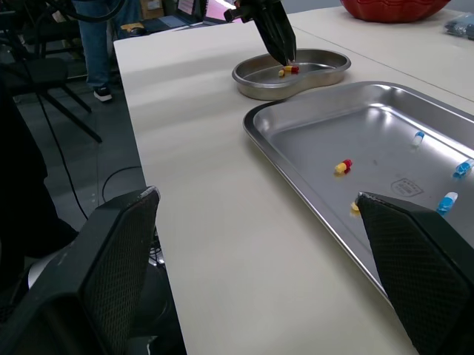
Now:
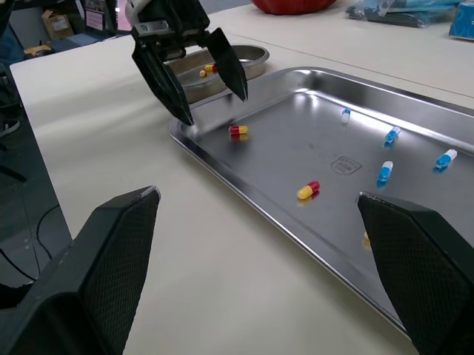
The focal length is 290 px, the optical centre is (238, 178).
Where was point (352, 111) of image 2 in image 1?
[426, 135]
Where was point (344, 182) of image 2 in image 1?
hidden
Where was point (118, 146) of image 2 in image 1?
[195, 128]
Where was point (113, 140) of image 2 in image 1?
[191, 123]
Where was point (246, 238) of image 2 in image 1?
[296, 234]
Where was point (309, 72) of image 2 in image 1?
[389, 88]
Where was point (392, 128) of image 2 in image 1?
[466, 159]
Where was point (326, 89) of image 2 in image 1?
[404, 108]
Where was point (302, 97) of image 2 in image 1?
[376, 112]
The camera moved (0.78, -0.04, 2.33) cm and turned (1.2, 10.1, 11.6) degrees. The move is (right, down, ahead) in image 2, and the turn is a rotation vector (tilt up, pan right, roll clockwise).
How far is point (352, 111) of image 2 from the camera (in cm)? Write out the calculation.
Match in image 1: (426, 135)
Lens distortion: small
Corrected for the turn = (426, 135) rotated by (-1.2, -10.1, -11.6) degrees = (350, 116)
Disparity in y = 116 - 111 = 5 px, too small to triangulate
Estimated depth ≈ 31.9 cm
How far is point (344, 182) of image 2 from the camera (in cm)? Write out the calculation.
Match in image 1: hidden, so can't triangulate
Estimated depth ≈ 23.4 cm
